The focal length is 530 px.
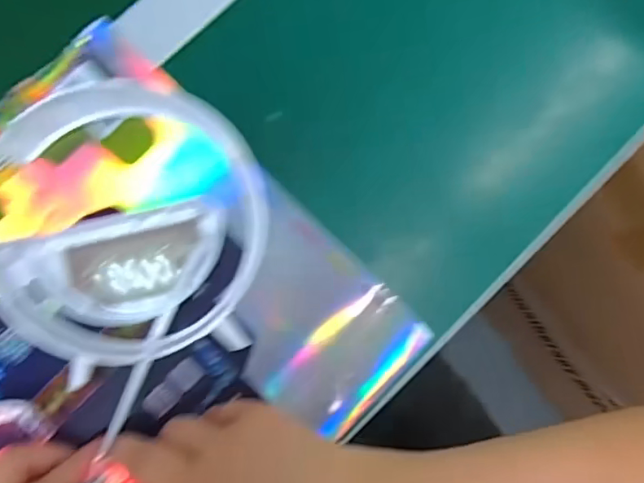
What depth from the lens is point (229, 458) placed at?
0.758ft

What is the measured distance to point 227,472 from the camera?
0.744ft

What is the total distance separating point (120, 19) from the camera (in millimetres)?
347

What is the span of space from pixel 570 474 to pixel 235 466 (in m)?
0.151

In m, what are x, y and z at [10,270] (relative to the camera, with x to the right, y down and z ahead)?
(-0.173, 0.017, 0.289)

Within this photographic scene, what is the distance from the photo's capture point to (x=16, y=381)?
1.001ft

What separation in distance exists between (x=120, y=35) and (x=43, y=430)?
24.8cm

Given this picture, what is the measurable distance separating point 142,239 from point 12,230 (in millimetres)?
80

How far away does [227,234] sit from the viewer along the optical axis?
1.029 ft

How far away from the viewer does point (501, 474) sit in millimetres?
238

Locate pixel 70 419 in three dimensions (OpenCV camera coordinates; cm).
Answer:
(-15.1, 10.7, 30.4)

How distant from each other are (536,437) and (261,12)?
305mm

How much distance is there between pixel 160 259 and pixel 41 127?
0.106 meters

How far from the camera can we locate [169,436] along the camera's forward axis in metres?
0.251

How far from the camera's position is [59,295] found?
0.303 metres

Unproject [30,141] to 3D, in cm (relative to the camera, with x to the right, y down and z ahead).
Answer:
(-17.4, -5.8, 31.8)

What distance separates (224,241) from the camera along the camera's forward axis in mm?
313
